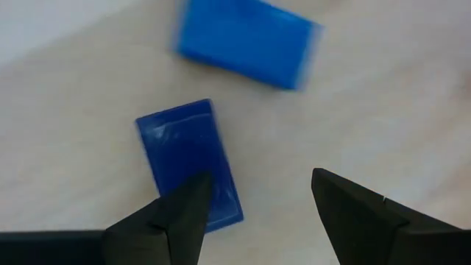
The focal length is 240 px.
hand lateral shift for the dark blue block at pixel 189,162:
Left by 0.031 m
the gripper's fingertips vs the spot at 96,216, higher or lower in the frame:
Higher
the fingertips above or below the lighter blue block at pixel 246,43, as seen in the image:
Below
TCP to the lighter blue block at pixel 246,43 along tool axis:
0.016 m
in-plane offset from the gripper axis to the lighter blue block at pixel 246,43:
Left by 0.006 m, up by 0.058 m
